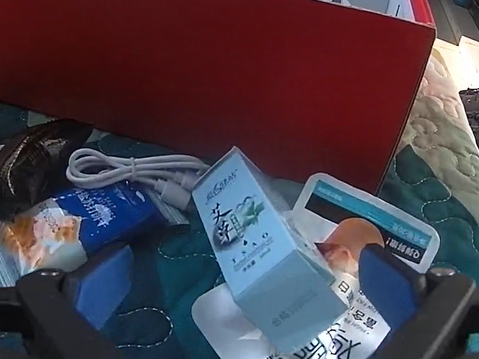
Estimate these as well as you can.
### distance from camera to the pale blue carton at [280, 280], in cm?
15.0

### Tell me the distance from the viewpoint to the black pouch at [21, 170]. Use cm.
19.0

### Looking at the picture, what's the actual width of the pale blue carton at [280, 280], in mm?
32

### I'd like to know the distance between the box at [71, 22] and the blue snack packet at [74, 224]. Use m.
0.104

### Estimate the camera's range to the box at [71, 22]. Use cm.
21.4

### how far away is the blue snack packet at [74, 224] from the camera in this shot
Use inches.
7.5

